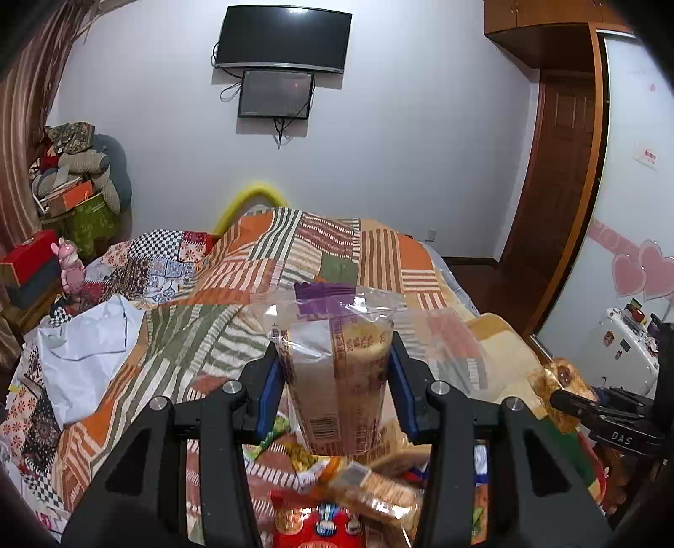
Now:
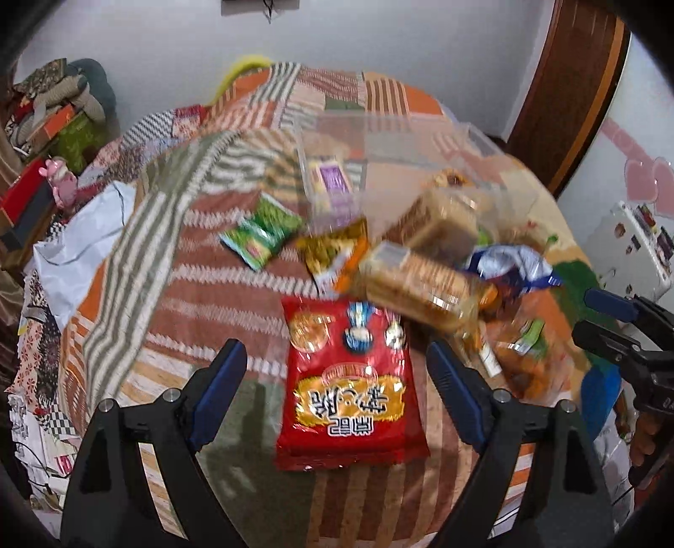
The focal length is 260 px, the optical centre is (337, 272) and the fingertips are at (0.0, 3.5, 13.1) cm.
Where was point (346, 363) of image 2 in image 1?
[316, 542]
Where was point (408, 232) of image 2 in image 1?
[372, 454]
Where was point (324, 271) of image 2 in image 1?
[304, 470]
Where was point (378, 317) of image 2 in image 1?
[341, 514]
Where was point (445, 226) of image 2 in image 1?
[401, 455]
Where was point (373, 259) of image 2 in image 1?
[340, 479]
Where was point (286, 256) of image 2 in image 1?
[275, 450]
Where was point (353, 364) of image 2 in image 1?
[321, 543]
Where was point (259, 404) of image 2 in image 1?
out of view
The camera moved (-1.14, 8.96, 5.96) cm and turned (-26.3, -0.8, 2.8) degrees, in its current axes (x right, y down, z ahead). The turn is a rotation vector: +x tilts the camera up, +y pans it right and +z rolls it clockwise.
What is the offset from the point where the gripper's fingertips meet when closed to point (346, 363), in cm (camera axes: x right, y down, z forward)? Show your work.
Same point in image 1: (316, 542)
Lens distortion: too large to triangulate
Estimated depth ~ 14.6 cm
Right of the camera ~ 0.5 cm
Down from the camera ~ 5.3 cm
Offset = (right, down, depth) - fingertips = (0.5, 5.3, 14.6) - (0.0, 3.5, 13.1) = (0.5, 1.8, 1.5) cm
Between the fingers? no
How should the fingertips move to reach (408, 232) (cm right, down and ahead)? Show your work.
Same point in image 1: (372, 454)
Lens distortion: too large to triangulate
Estimated depth ~ 18.1 cm
Right of the camera ~ 5.1 cm
Down from the camera ~ -2.9 cm
Offset = (right, down, depth) - fingertips = (5.1, -2.9, 18.1) - (0.0, 3.5, 13.1) = (5.1, -6.4, 5.0) cm
Between the fingers? no
